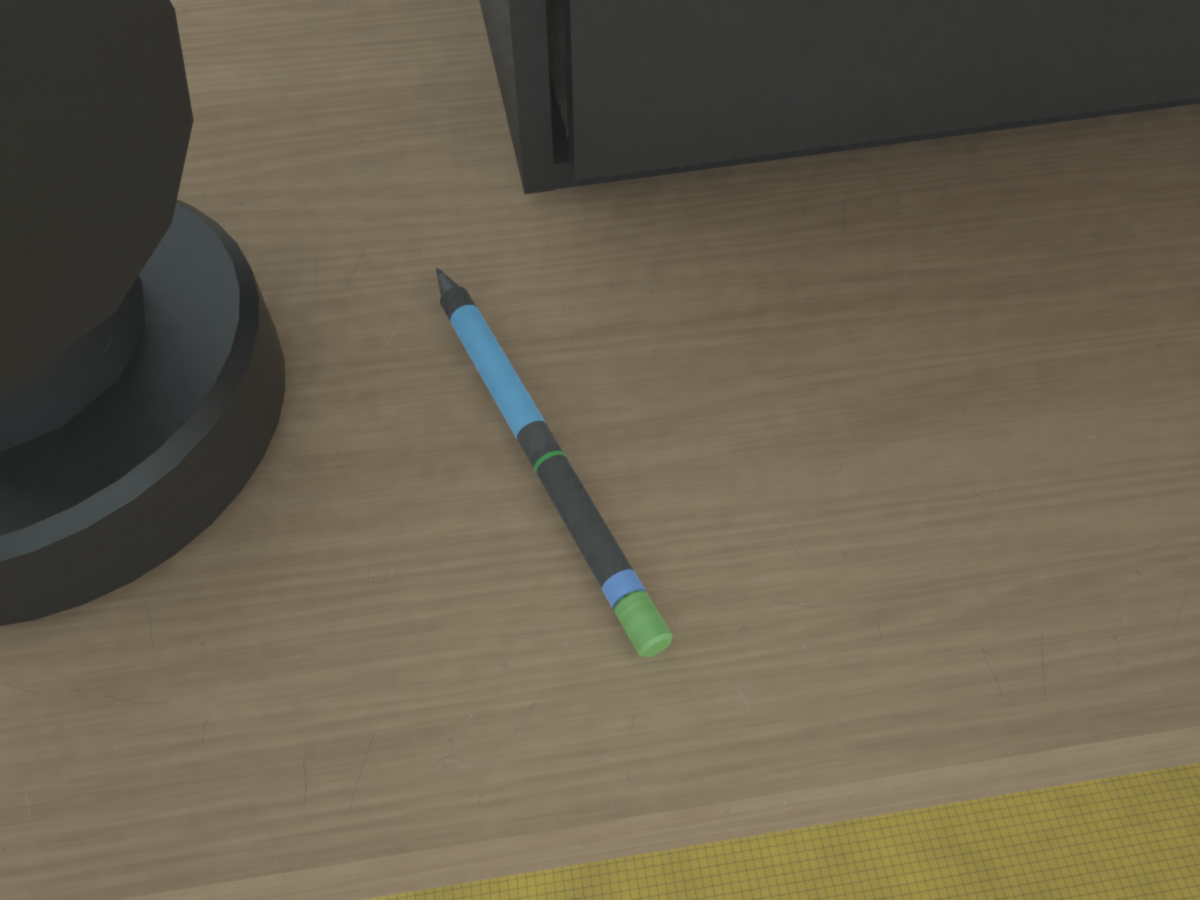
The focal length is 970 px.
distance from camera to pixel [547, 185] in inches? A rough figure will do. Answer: 13
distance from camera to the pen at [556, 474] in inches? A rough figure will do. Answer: 10
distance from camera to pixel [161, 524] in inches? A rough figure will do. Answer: 10
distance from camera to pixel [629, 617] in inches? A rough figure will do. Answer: 9
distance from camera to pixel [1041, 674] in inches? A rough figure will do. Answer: 9
